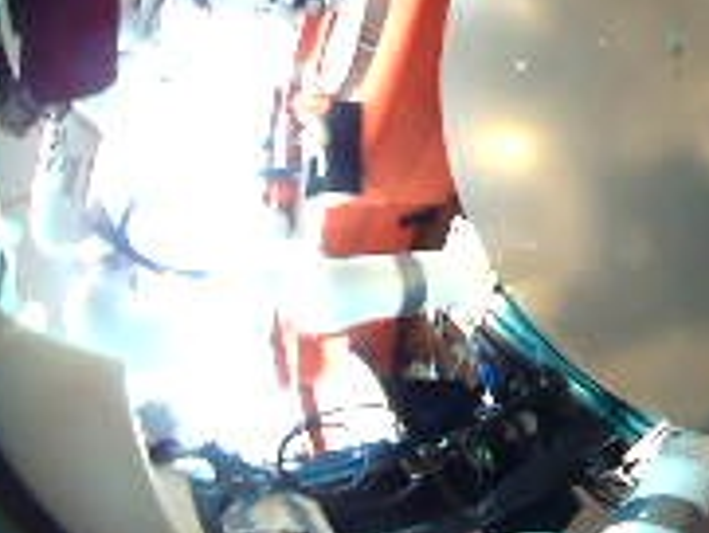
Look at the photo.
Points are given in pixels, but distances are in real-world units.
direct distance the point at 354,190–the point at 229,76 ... 167.2 inches
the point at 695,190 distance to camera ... 5.2 inches
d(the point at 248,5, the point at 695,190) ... 213.2 inches
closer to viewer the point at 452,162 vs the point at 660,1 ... the point at 660,1
